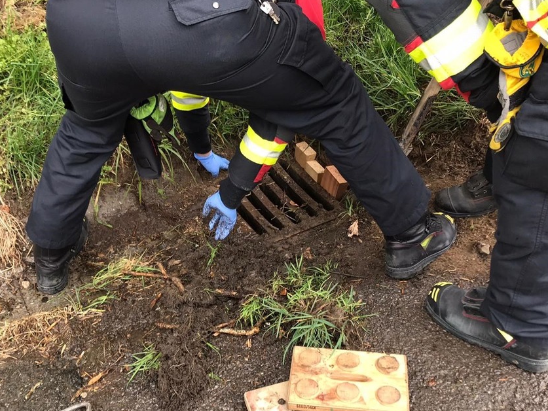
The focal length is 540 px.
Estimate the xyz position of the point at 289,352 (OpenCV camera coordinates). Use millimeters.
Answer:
(57, 572, 2082)

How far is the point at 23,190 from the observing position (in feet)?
8.40

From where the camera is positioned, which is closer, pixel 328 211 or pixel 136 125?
pixel 136 125

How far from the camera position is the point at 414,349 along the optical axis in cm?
208

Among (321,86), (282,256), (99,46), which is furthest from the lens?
(282,256)

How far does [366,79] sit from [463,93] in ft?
4.10

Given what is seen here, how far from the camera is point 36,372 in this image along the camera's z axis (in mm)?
2065

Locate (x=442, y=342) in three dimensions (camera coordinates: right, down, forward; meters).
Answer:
(0.65, 0.53, 2.11)

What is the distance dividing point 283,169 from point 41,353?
1547 millimetres

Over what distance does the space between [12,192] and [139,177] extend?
61 cm

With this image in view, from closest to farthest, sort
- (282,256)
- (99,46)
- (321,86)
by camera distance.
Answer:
1. (99,46)
2. (321,86)
3. (282,256)

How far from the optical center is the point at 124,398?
6.42ft

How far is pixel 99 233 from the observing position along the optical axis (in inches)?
104

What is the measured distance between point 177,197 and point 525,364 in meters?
1.77

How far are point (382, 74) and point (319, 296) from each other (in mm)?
1346

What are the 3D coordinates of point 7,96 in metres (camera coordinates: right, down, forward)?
(-1.33, -0.55, 2.63)

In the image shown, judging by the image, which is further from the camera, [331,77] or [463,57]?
[331,77]

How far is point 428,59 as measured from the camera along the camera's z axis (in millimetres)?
1659

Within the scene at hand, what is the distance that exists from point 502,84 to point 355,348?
1078 millimetres

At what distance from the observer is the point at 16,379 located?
204cm

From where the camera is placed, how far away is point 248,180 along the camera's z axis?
2253mm

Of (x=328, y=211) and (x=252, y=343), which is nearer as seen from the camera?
(x=252, y=343)

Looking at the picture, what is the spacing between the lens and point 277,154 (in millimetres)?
2193
